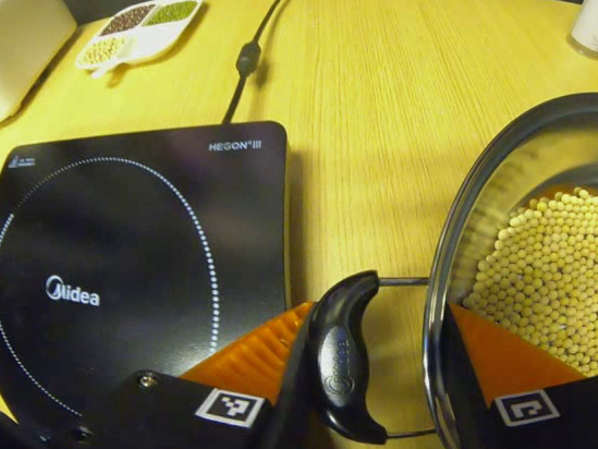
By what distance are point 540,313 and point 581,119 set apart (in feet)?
0.412

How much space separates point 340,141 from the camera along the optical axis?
24.0cm

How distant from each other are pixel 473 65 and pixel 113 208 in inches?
12.45

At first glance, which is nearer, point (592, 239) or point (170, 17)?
point (592, 239)

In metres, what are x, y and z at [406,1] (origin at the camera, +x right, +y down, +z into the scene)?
(0.112, -0.290, 0.309)

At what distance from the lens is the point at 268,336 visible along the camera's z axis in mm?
125

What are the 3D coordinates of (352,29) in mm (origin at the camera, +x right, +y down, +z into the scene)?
(45, -219, 295)

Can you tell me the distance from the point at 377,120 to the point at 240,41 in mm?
186

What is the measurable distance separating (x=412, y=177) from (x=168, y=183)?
155 mm

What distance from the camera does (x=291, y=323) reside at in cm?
13.5

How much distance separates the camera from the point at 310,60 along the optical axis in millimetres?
282

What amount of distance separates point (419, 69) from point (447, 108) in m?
0.056

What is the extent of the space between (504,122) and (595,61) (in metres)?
0.195

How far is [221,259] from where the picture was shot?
0.559 ft

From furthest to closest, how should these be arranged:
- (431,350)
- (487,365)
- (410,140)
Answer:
(410,140)
(431,350)
(487,365)

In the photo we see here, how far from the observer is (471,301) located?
166 mm

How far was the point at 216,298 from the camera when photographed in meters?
0.163

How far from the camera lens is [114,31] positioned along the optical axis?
0.345 metres

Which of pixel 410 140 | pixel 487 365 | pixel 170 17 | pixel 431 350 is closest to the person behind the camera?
pixel 487 365

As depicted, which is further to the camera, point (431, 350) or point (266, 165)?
point (266, 165)

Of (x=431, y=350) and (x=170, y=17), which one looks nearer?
(x=431, y=350)

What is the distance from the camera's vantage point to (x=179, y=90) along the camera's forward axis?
0.290 meters

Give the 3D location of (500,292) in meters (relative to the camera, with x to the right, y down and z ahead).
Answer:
(0.106, 0.047, 0.165)
